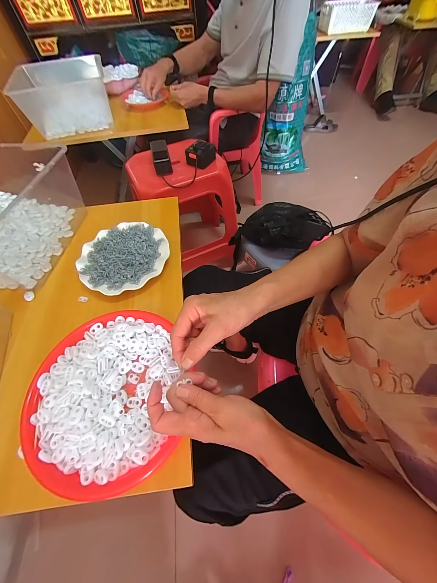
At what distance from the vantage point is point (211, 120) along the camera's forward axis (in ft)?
2.919

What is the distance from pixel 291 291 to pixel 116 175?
62.62 inches

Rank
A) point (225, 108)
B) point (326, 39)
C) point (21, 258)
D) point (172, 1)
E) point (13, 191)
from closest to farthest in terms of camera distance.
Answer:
point (21, 258) < point (13, 191) < point (225, 108) < point (172, 1) < point (326, 39)

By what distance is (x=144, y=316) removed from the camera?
38.1cm

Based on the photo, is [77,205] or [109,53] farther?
[109,53]

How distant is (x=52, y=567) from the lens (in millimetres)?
639

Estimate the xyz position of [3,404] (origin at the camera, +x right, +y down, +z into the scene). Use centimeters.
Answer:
(-35.0, 18.4, 36.1)

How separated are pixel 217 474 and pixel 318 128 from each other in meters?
2.087

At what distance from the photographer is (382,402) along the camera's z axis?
237mm

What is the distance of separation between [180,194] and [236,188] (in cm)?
65.3

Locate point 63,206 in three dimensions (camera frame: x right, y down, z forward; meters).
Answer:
(-0.395, -0.216, 0.564)

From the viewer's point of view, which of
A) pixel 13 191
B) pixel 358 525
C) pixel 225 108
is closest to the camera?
pixel 358 525

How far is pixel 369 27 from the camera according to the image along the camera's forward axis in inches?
52.15

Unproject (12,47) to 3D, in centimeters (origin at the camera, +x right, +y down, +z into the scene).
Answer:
(-105.0, -124.0, 112.7)

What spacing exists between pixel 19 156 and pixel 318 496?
0.763 meters

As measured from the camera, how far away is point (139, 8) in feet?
3.757

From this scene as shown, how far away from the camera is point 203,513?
11.78 inches

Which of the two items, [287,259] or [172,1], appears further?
[172,1]

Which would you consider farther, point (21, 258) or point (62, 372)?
point (21, 258)

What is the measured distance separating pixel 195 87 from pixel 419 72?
2184 mm

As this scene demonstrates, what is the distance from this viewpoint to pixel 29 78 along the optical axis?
798 mm

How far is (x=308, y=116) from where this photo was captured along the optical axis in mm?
1695

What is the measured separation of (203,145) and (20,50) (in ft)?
4.400
